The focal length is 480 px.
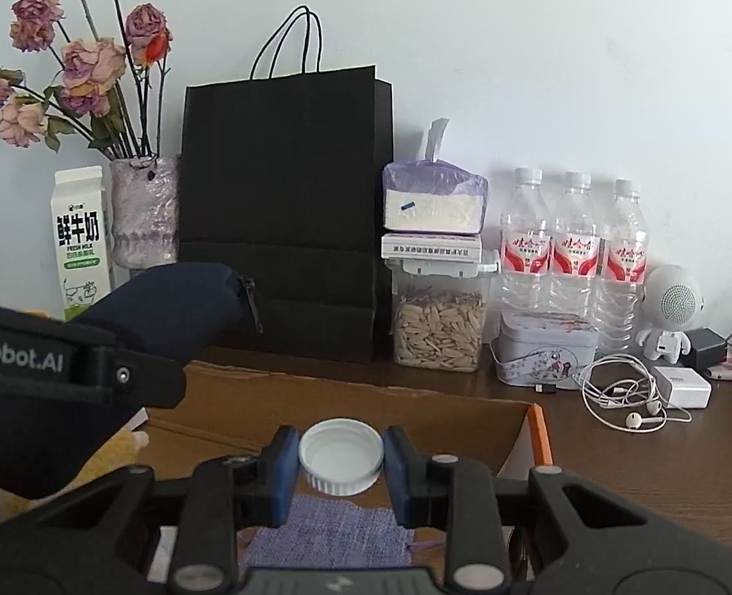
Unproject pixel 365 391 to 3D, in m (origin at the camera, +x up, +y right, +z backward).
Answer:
(-0.062, 0.000, -0.312)

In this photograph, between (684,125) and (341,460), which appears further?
(684,125)

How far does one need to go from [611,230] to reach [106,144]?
65.7 centimetres

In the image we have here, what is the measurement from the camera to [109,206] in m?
0.572

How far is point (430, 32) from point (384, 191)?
256 mm

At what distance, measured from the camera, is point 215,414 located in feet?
1.158

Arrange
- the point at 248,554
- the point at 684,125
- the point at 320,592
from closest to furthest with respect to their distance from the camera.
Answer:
the point at 320,592, the point at 248,554, the point at 684,125

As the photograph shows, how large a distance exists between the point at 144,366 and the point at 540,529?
0.369ft

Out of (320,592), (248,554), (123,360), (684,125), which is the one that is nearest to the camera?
(320,592)

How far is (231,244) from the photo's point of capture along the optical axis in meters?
0.553

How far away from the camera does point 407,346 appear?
0.521m

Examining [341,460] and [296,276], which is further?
[296,276]

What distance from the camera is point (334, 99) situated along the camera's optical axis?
48.4 centimetres

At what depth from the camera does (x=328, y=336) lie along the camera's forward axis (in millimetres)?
541

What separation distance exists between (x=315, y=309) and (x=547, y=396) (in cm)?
27.1

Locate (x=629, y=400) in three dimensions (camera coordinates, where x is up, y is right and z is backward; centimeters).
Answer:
(-10.2, 27.3, -42.9)

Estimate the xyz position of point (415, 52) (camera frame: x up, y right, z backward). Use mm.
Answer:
(316, 67, -553)

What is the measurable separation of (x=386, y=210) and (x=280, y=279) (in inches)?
5.99

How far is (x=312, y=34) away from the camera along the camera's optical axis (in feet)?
1.854

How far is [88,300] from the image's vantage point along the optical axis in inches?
22.17

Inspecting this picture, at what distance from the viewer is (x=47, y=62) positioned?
675mm

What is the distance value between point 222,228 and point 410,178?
237 mm

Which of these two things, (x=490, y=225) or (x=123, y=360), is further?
(x=490, y=225)
